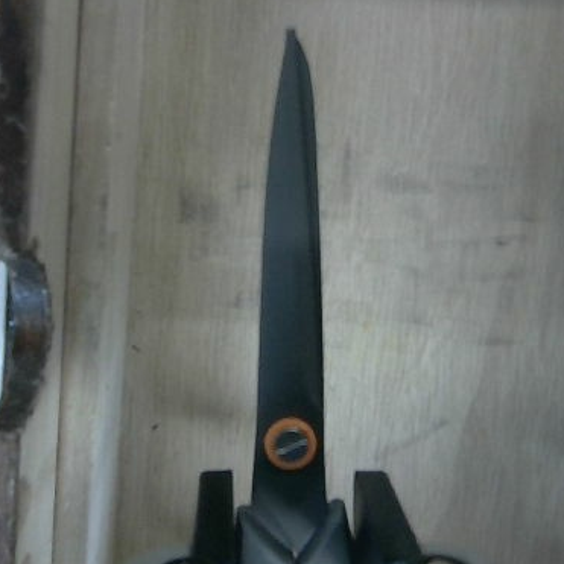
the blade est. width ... 1.2 cm
